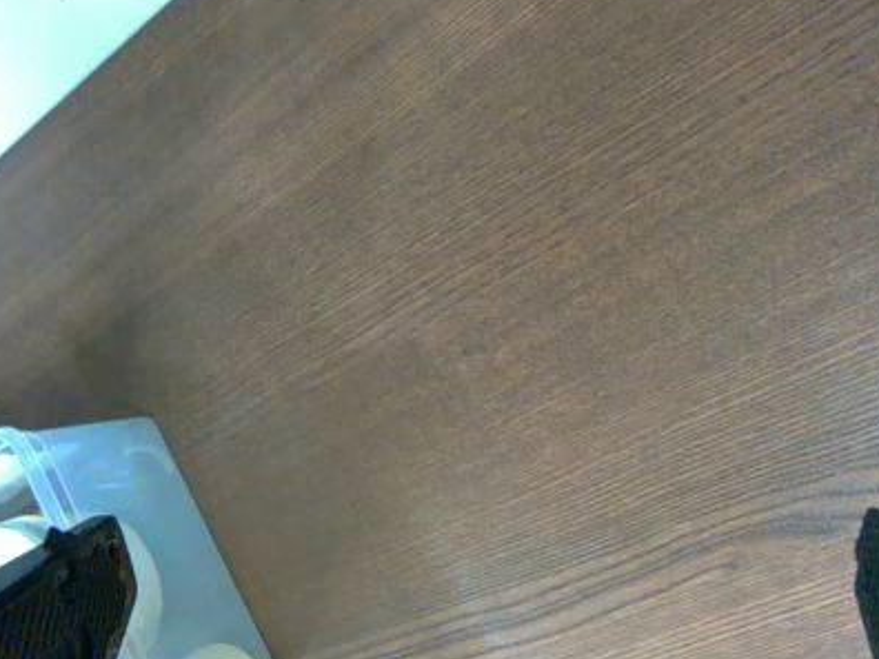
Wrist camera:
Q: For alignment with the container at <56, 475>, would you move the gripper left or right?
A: left
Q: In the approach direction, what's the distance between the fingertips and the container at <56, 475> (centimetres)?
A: approx. 21.5cm
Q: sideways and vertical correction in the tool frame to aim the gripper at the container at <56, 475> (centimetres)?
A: left by 21.3cm and down by 16.2cm
